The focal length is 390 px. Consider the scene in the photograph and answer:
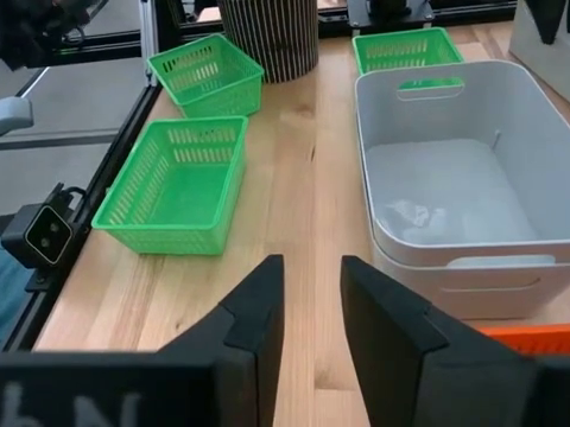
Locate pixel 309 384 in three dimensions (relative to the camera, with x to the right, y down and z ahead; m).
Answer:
(0.017, 0.123, 0.272)

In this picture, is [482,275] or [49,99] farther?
[49,99]

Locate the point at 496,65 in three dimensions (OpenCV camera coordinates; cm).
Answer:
(20.4, -14.2, 36.5)

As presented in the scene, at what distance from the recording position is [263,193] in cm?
40.6

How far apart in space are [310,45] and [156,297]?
1.329 feet

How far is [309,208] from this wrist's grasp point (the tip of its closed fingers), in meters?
0.277

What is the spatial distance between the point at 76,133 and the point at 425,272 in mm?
1949

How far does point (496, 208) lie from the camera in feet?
1.144

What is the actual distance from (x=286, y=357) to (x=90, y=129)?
1848 millimetres

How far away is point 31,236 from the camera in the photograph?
0.330 meters

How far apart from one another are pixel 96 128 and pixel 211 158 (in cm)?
163.4

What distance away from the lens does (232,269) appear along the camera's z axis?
345 millimetres

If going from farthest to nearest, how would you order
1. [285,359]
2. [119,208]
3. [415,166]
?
[415,166]
[119,208]
[285,359]

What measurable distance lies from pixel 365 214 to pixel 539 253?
169 millimetres

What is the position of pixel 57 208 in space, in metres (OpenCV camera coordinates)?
(-0.226, -0.005, 0.372)

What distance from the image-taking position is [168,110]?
0.554 m

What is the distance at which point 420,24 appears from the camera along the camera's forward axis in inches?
23.79

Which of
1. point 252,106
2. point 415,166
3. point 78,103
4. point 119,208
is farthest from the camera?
point 78,103

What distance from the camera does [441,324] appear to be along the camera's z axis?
6.6 cm

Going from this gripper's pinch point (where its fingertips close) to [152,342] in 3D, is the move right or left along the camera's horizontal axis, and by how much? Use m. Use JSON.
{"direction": "left", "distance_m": 0.116}

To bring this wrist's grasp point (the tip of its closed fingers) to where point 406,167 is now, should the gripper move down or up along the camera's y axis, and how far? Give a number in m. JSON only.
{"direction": "up", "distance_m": 0.065}

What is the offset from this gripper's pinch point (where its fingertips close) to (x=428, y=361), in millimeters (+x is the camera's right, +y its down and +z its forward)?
(13, 5, -51)

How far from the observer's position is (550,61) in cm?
44.9

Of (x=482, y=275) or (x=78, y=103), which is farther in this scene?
(x=78, y=103)

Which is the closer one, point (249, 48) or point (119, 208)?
point (119, 208)

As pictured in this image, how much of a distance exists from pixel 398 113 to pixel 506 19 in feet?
1.256

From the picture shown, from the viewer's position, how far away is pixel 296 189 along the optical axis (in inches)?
15.95
